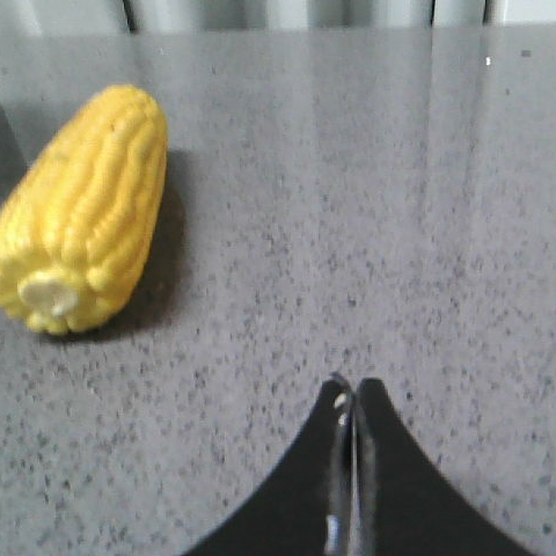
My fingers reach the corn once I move 9.1cm left, 1.3cm up and 7.5cm forward.
